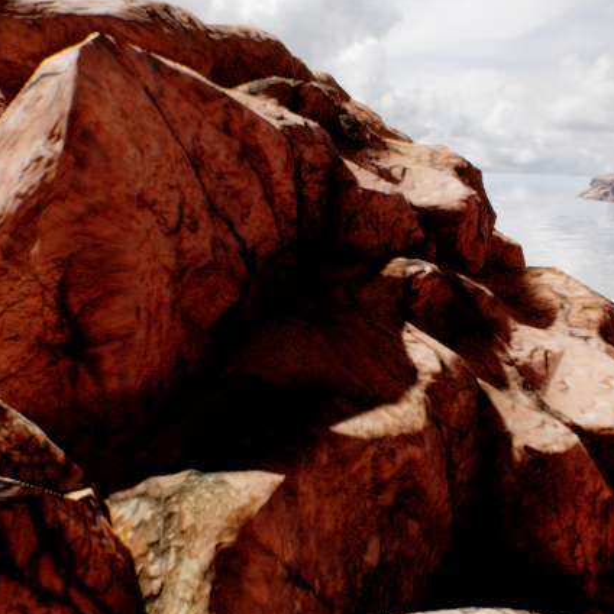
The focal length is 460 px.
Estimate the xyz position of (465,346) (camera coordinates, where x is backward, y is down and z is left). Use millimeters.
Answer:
(-22667, 2012, -8132)

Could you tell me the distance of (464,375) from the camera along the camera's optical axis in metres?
18.9

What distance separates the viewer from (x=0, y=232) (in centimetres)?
1399

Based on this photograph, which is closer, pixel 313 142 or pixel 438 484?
pixel 438 484

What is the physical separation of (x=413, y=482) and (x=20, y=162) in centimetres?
1493

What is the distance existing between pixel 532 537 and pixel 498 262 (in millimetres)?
26287

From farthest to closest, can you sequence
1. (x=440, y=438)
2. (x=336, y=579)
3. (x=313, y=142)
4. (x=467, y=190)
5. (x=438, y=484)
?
(x=467, y=190) → (x=313, y=142) → (x=440, y=438) → (x=438, y=484) → (x=336, y=579)

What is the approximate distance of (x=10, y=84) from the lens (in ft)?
85.8

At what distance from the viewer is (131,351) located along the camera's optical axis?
44.5 feet

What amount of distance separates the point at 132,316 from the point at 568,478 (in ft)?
56.9

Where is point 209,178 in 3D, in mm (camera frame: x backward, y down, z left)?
(-19706, -5310, 3876)

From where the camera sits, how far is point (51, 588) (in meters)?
7.41

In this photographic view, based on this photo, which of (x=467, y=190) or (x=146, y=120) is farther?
(x=467, y=190)

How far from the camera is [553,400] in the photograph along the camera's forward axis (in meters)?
21.8

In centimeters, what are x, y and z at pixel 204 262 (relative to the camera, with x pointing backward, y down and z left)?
(-1903, -177, 389)

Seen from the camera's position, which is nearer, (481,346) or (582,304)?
(481,346)

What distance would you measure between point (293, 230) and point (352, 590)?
56.4 feet

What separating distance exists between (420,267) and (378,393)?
877cm

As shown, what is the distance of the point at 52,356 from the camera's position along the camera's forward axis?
43.8 ft

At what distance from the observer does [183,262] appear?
17.7 meters

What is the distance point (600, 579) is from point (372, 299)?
15773mm

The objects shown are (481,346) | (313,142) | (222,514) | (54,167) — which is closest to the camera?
(222,514)

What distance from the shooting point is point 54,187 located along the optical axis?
1338cm
